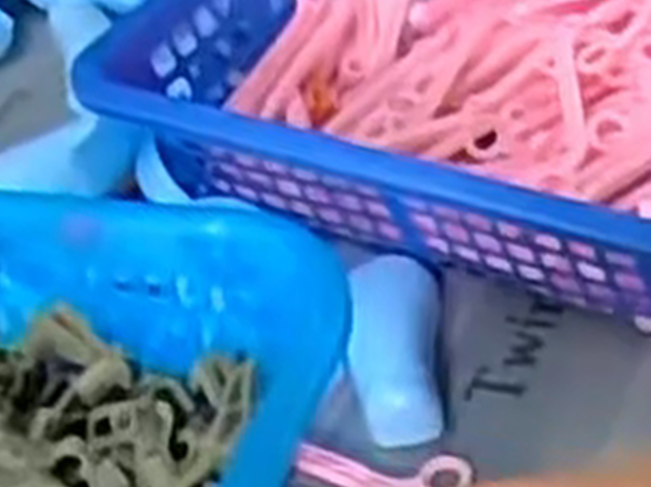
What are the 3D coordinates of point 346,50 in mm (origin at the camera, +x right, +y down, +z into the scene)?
(7, -63, 536)

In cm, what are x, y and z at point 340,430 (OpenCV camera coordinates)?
(0.4, 5.0, 44.6)

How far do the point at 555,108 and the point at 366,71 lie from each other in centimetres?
7.1

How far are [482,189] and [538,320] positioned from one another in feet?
0.205

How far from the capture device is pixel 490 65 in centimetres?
52.5

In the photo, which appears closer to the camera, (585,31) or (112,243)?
(112,243)

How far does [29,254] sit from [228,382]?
7.1cm

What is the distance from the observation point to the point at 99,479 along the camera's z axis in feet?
1.347

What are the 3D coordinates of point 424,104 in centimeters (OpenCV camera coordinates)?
(3.1, -4.3, 51.1)

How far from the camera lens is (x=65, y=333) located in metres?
0.436

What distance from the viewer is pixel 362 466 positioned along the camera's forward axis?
16.74 inches

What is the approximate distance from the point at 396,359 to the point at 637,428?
0.066 metres

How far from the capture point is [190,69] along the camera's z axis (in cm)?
51.1

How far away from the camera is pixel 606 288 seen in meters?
0.428

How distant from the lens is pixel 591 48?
504mm

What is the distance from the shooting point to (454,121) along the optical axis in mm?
498

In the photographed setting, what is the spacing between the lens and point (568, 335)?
0.447 m

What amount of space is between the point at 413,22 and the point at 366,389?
6.20 inches

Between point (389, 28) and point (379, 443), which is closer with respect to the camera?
point (379, 443)
